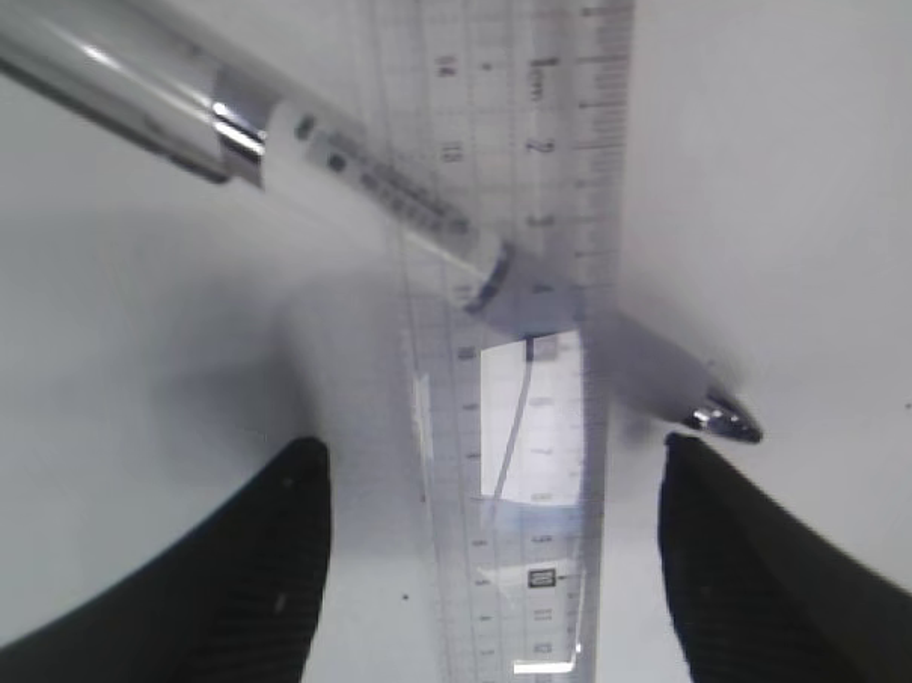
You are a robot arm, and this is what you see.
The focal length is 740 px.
### my fingertips and the ruler: how far apart? I need it in inches.
2.6 inches

